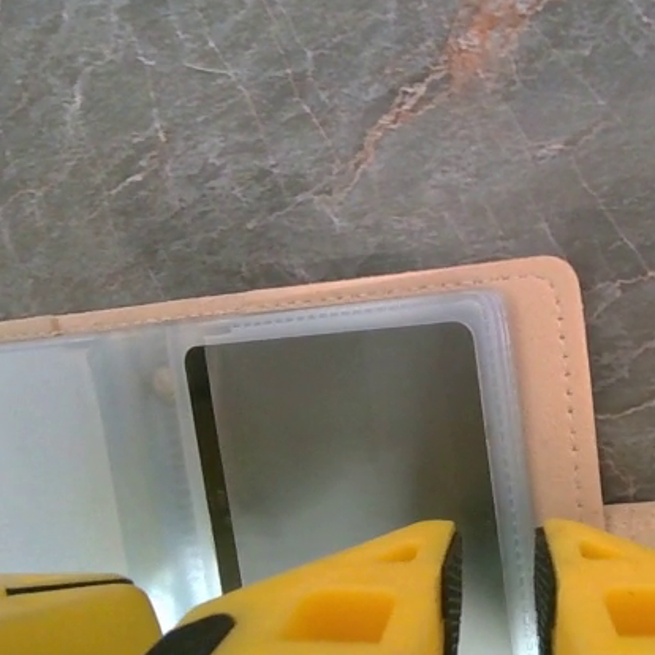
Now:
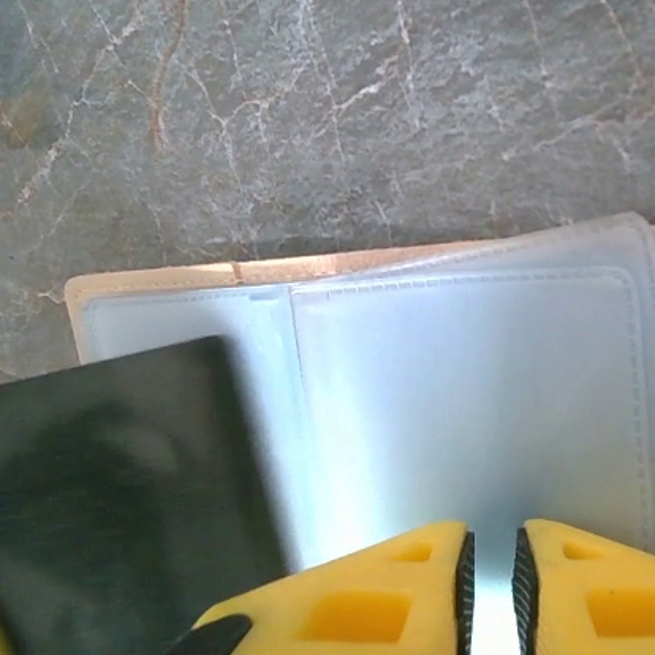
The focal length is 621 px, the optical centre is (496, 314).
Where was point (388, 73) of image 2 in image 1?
[150, 165]
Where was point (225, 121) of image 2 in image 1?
[0, 208]
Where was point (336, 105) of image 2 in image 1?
[106, 191]
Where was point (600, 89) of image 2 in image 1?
[313, 173]
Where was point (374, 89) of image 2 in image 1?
[138, 177]
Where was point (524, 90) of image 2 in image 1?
[258, 175]
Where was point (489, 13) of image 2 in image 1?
[227, 119]
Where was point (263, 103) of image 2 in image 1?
[38, 192]
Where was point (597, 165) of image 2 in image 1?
[317, 228]
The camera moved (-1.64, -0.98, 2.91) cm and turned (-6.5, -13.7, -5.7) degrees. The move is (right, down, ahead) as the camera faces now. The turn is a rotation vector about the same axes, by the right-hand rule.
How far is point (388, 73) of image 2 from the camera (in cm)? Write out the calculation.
Match in image 1: (150, 165)
Lens distortion: small
Corrected for the turn = (150, 165) rotated by (6.5, 13.7, 5.7) degrees = (334, 81)
Disparity in x = 334 - 388 = -54 px
Pixels from centre = 334 - 496 = -162 px
Depth = (focal length · move right - pixels from centre · move ahead) / disparity = (621 · (-1.64) - (-162) · 2.91) / (-54) = (-1018.44 - (-471.42)) / (-54) = -547.02 / (-54) = 10.1 cm
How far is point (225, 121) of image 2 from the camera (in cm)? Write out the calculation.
Match in image 1: (0, 208)
Lens distortion: too large to triangulate
Estimated depth ≈ 11.2 cm
